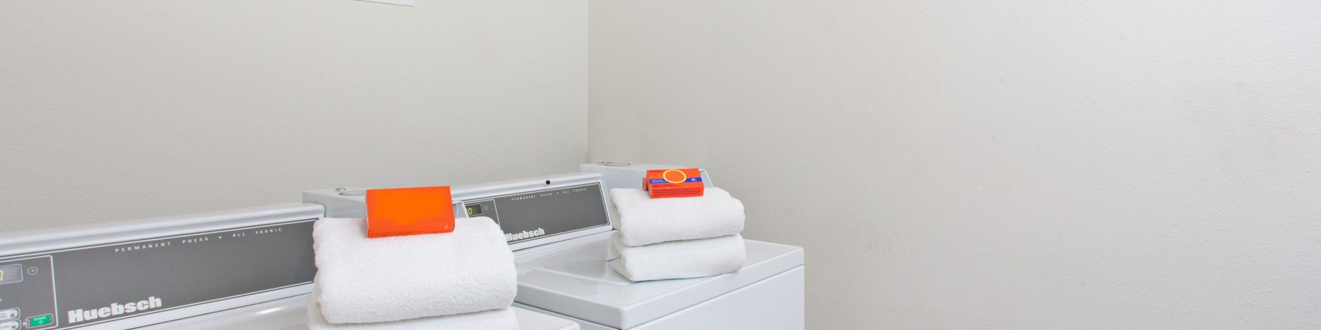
the stack of folded towels near <676, 235> major axis length (centimeters) = 24
further back: the white terry towel near <675, 216> or the orange box near <408, 211> = white terry towel
the orange box near <408, 211> span (centimeters) = 13
